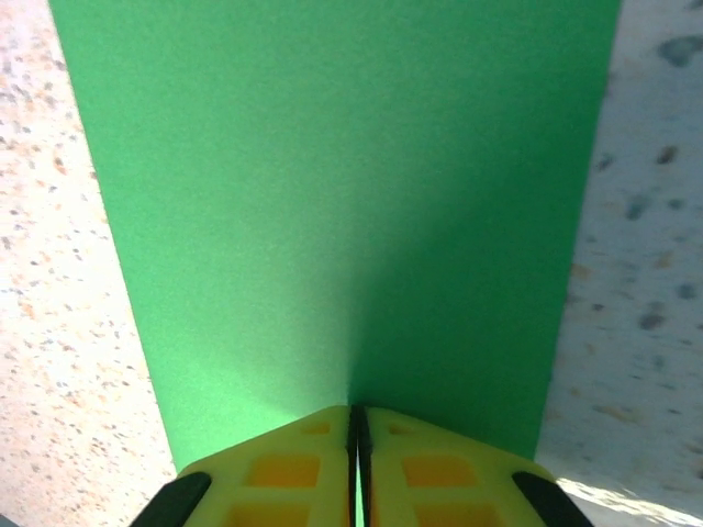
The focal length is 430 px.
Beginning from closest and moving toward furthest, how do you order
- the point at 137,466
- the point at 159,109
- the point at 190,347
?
the point at 159,109 < the point at 190,347 < the point at 137,466

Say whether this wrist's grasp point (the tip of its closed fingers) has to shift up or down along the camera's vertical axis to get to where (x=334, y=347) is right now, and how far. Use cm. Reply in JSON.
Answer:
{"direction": "up", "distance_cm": 1.8}

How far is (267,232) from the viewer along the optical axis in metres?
0.09

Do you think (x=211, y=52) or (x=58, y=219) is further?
(x=58, y=219)

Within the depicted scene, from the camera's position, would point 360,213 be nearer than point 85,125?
Yes

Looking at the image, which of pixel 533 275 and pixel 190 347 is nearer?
pixel 533 275

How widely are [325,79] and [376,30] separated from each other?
11mm

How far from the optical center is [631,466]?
70 mm

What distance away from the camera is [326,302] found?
8.5 centimetres

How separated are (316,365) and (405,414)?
0.02 meters

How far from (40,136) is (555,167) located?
11.7cm

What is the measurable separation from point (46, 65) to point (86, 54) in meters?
0.01

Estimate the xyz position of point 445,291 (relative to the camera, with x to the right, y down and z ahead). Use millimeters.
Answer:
(15, 4, 72)

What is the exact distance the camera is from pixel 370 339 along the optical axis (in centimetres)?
8.3

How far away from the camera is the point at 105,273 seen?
0.12 metres

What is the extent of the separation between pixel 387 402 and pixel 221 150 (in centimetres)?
5.9

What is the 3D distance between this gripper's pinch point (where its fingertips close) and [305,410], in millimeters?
14

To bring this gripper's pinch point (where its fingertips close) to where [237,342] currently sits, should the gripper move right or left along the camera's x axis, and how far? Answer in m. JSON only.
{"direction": "left", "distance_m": 0.028}

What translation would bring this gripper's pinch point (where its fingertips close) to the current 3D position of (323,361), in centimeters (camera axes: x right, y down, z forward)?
(-0.8, -1.5, -0.2)

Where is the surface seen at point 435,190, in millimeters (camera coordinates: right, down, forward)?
(13, -12, 67)

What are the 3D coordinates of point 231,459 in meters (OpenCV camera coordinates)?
(-0.019, 0.030, 0.068)

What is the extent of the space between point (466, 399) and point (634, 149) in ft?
0.16

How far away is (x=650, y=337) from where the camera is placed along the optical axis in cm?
6.1

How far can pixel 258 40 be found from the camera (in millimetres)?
70

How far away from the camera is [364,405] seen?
0.295 feet

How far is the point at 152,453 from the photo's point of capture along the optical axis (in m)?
0.14

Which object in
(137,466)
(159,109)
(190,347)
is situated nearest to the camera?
(159,109)
